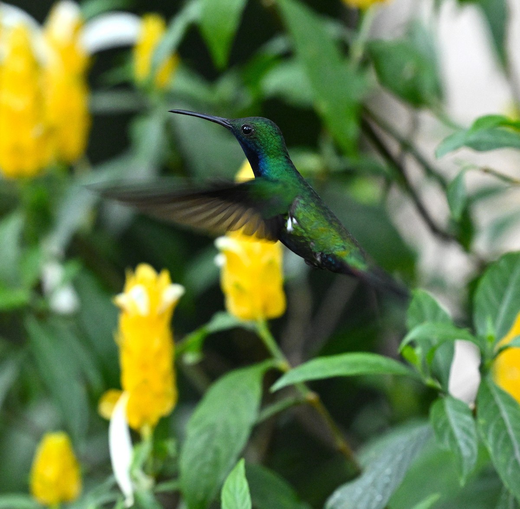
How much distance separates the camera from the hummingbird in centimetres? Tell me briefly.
The hummingbird lies at roughly 34.8 cm from the camera.
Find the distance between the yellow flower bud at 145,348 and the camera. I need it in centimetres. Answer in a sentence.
The yellow flower bud at 145,348 appears at a camera distance of 47.5 cm.
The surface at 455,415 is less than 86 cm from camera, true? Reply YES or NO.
YES
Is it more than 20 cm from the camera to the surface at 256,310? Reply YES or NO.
YES
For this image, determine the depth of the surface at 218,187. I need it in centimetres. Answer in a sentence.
The surface at 218,187 lies at roughly 32.8 cm from the camera.
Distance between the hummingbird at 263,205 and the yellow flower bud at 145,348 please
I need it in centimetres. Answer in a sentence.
Measured in 3D, the distance from the hummingbird at 263,205 to the yellow flower bud at 145,348 is 14.8 cm.
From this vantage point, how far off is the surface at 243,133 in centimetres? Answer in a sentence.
The camera's distance to the surface at 243,133 comes out to 33.9 cm.
